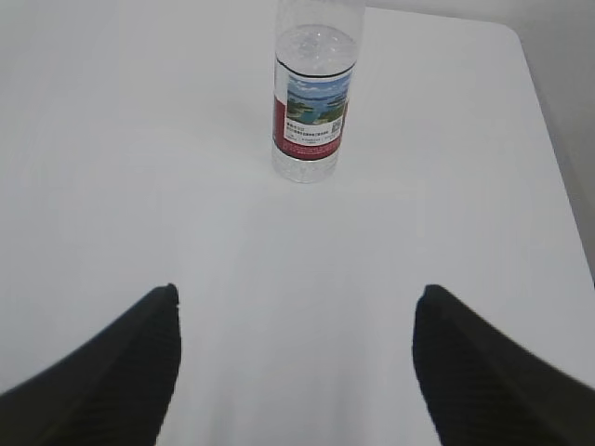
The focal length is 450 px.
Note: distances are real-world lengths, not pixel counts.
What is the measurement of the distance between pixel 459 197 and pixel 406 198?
0.051m

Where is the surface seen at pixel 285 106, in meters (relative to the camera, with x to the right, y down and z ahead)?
(-0.011, -0.078, 0.355)

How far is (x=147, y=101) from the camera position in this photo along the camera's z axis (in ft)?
1.536

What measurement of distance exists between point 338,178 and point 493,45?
1.015 ft

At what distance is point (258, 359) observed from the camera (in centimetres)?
32.5

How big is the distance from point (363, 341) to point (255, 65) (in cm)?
32.9

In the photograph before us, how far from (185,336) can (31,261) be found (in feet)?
0.451

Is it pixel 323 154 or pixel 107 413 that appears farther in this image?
pixel 323 154

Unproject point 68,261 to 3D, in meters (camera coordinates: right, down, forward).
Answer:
(-0.180, 0.043, 0.358)

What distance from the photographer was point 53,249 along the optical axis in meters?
0.362

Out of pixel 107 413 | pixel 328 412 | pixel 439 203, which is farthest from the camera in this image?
pixel 439 203

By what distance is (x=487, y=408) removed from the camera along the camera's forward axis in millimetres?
81

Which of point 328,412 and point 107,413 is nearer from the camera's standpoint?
point 107,413

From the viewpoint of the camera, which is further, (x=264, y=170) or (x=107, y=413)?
(x=264, y=170)

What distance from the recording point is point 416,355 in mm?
115

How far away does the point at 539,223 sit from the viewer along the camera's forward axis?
16.45 inches

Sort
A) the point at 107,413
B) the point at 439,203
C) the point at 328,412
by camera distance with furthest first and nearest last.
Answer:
the point at 439,203
the point at 328,412
the point at 107,413

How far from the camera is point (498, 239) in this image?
0.404m

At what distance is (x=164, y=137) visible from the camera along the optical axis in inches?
17.37

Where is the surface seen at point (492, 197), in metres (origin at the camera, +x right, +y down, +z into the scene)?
(0.181, -0.008, 0.432)

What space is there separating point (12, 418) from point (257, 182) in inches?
14.06

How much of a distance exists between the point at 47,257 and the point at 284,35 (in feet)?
0.810

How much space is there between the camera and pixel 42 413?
2.63 inches
